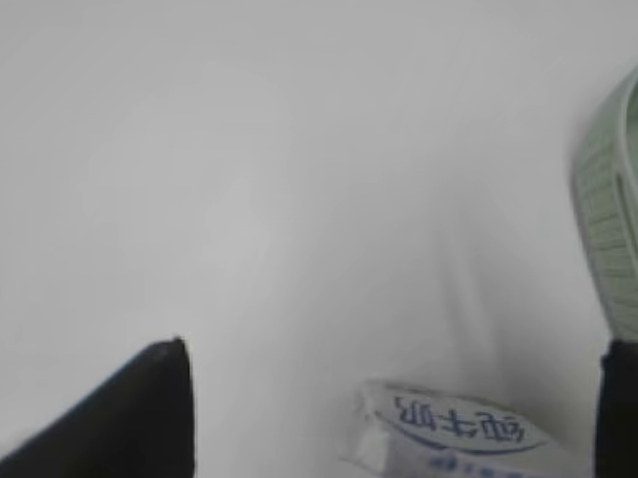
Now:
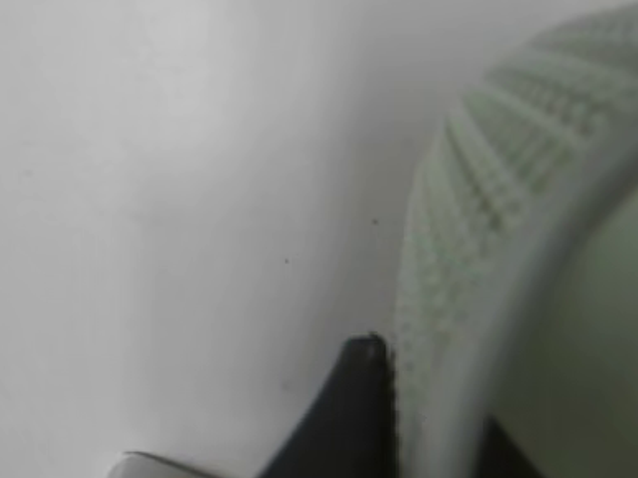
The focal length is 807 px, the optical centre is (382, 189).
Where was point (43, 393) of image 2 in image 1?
[306, 348]
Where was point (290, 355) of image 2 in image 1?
[455, 287]
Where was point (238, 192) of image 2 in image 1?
[396, 188]
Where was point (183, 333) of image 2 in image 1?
[384, 287]
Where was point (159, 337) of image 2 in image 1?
[369, 293]
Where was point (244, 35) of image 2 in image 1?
[379, 95]
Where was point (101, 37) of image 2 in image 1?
[299, 116]
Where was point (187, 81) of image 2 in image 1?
[352, 129]
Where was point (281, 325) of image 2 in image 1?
[444, 268]
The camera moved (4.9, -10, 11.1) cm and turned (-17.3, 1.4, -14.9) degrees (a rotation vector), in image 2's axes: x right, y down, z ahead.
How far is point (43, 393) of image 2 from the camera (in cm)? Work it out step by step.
Match in image 1: (306, 348)
Lens distortion: small
Corrected for the turn = (306, 348) rotated by (17.3, -1.4, 14.9) degrees = (280, 77)
Shift in y = 77 − 393 = -316 px
Pixels from centre = 77 − 189 = -112 px
Depth = (focal length × move down − pixels from centre × move ahead) ÷ shift = (807 × (-10) − (-112) × 11.1) ÷ (-316) = (-8070 − (-1243.2)) ÷ (-316) = -6826.8 ÷ (-316) = 21.6 cm
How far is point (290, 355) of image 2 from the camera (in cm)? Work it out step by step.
Match in image 1: (455, 287)
Lens distortion: small
Corrected for the turn = (455, 287) rotated by (17.3, -1.4, 14.9) degrees = (440, 57)
Shift in y = 57 − 355 = -298 px
Pixels from centre = 57 − 189 = -132 px
Depth = (focal length × move down − pixels from centre × move ahead) ÷ shift = (807 × (-10) − (-132) × 11.1) ÷ (-298) = (-8070 − (-1465.2)) ÷ (-298) = -6604.8 ÷ (-298) = 22.2 cm
